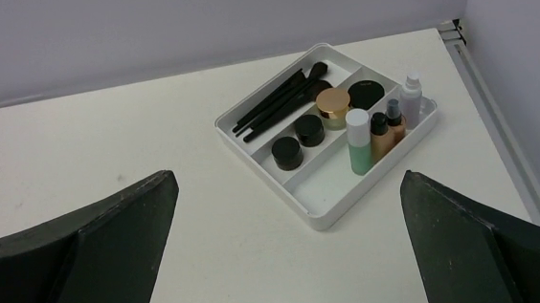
Before grasping the tan bottle at pixel <381, 135>, does the gripper need to go left? True or false? false
How far does the TCP still need to travel forward to reach the level of the tan bottle at pixel <381, 135>? Roughly is fine. Still 10 inches.
